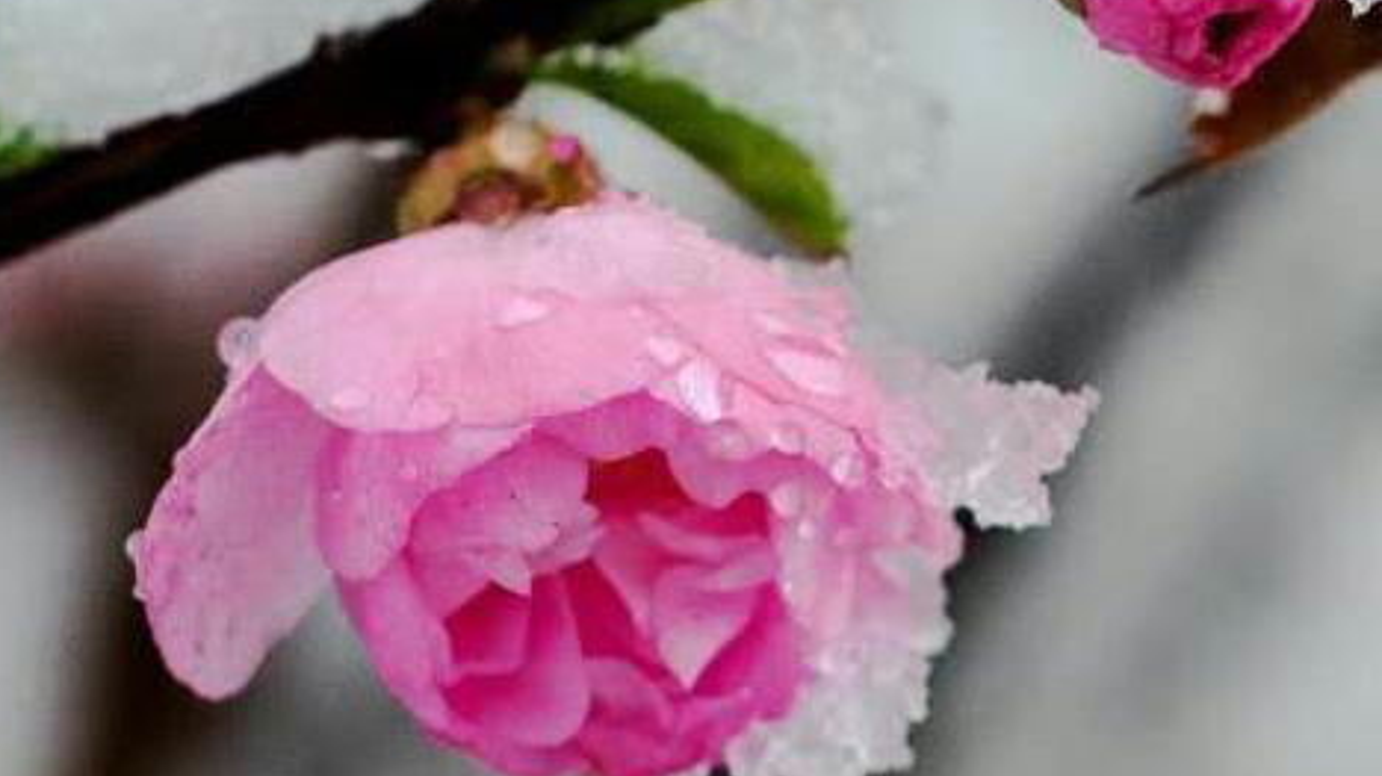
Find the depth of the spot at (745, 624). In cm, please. 14.1 centimeters
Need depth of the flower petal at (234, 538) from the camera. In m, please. 0.141 meters
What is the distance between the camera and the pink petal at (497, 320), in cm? 13.5 centimeters
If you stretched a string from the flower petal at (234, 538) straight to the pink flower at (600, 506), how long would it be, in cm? 1.4 centimeters
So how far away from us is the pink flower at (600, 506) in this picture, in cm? 14.4 centimeters
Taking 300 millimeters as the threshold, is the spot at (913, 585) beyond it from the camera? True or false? False
